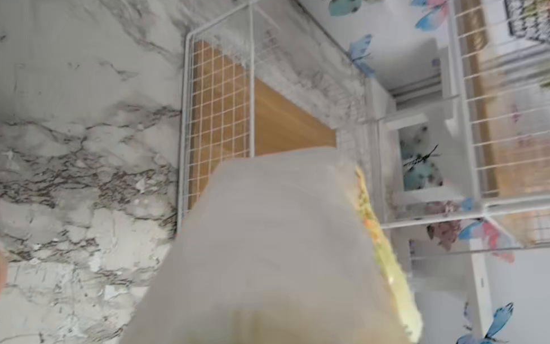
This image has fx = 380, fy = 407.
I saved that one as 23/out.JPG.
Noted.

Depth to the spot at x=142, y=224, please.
Approx. 30.4 cm
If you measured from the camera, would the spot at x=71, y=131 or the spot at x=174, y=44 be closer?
The spot at x=71, y=131
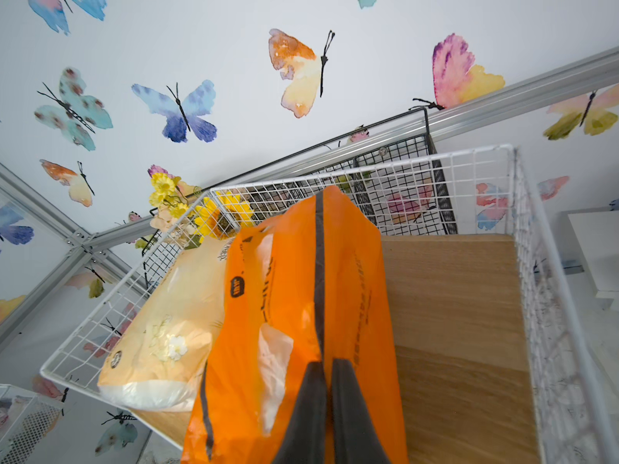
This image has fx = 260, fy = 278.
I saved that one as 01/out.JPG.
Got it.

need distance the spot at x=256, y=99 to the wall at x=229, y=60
Approx. 6.0 cm
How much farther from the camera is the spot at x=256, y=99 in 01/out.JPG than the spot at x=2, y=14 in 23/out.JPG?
17.5 cm
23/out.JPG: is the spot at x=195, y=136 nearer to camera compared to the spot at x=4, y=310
No
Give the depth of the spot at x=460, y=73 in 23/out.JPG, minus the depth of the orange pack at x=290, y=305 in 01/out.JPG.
11.0 cm
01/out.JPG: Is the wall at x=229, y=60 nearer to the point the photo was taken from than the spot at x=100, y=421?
Yes
